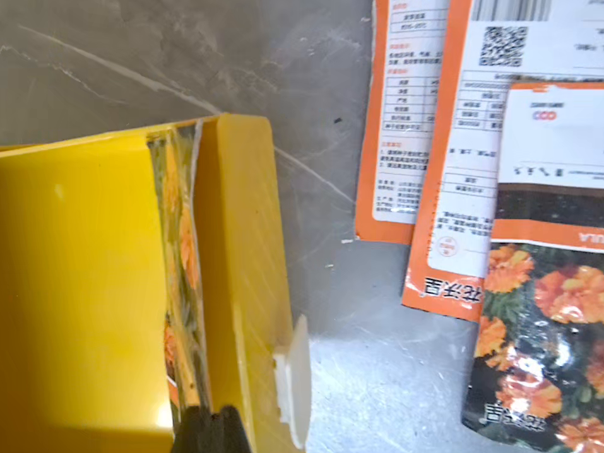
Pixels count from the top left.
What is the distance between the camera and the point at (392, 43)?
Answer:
0.234 m.
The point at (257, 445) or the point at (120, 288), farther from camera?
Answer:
The point at (120, 288).
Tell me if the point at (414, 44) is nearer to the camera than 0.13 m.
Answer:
No.
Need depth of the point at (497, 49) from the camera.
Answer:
0.227 m.
